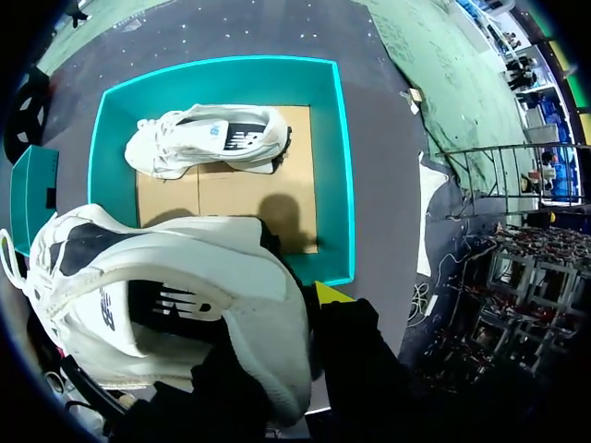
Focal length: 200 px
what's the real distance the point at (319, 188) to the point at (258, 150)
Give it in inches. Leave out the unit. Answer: 5.0
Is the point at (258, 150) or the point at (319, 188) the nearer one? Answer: point at (258, 150)
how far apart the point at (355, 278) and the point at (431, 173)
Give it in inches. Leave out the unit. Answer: 30.9
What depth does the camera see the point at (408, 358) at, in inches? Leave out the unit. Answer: 59.5
